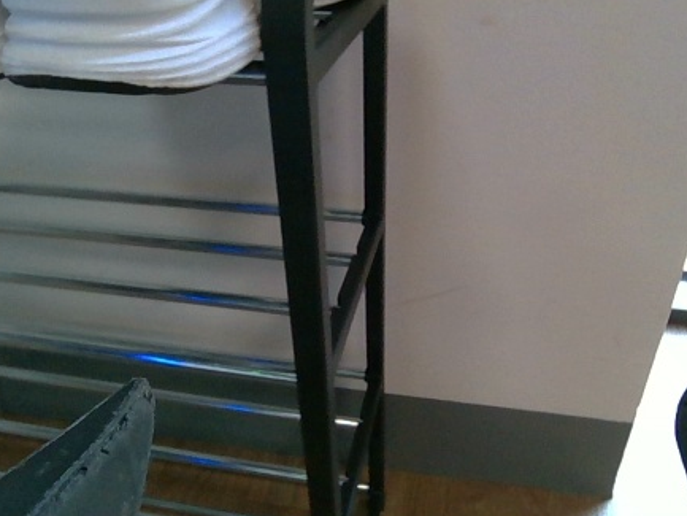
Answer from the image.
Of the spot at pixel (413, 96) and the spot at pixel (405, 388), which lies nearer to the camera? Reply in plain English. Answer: Weighing the spot at pixel (413, 96) against the spot at pixel (405, 388) for camera distance, the nearer is the spot at pixel (413, 96).
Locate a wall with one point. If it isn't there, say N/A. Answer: (540, 110)
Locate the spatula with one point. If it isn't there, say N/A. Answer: N/A
